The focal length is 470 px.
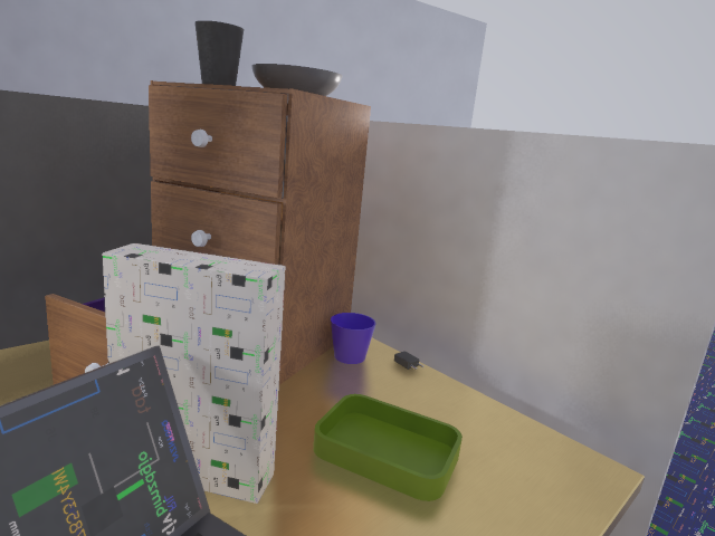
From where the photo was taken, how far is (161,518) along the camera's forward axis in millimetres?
483

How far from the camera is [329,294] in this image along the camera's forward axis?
3.045ft

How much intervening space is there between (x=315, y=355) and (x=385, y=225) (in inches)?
14.69

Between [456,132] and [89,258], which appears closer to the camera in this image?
[456,132]

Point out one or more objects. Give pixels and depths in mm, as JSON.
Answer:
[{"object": "cup", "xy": [219, 51], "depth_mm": 763}, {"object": "tray", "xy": [389, 442], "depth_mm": 697}, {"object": "box", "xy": [207, 352], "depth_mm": 524}]

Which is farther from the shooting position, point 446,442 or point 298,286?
point 298,286

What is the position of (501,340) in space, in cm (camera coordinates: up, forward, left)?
(-14.4, 94.9, -28.6)

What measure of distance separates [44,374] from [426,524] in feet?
2.15

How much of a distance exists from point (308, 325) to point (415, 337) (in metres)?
0.33

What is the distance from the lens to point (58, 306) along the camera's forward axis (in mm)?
697

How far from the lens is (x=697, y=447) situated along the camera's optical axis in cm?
198.3

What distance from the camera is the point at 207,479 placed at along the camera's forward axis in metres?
0.57

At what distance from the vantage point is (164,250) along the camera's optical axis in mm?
550

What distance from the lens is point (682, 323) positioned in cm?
72.2

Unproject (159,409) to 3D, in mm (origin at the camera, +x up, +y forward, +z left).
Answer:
(-151, 505, 212)

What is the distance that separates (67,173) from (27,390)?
61.6cm

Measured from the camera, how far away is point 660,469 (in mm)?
769
